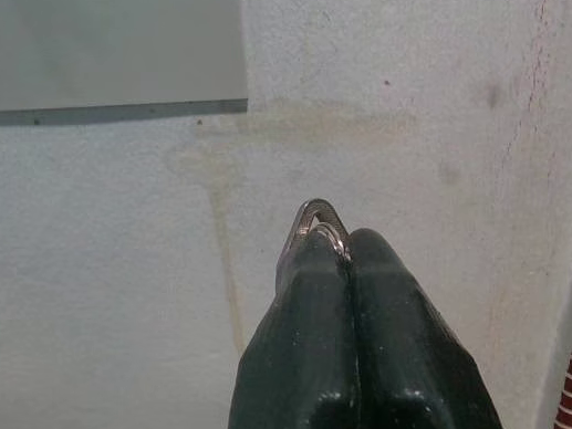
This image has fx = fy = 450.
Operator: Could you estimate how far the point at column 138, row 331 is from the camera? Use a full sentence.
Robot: Along the camera's viewing axis, the point at column 138, row 331 is 398 millimeters out.
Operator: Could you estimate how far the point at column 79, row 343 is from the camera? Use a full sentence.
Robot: Along the camera's viewing axis, the point at column 79, row 343 is 403 millimeters out.
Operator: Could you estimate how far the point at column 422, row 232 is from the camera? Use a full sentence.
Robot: Along the camera's viewing axis, the point at column 422, row 232 is 368 millimeters out.
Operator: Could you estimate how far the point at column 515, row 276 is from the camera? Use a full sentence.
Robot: Along the camera's viewing axis, the point at column 515, row 276 is 385 millimeters out.
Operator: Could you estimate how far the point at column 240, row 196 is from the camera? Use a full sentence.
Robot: Along the camera's viewing axis, the point at column 240, row 196 is 354 millimeters out.
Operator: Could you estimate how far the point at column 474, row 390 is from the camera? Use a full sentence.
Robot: Along the camera's viewing axis, the point at column 474, row 390 is 59 millimeters out.
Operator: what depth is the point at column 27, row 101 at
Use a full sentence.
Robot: The distance from the camera to the point at column 27, row 101 is 323 millimeters.
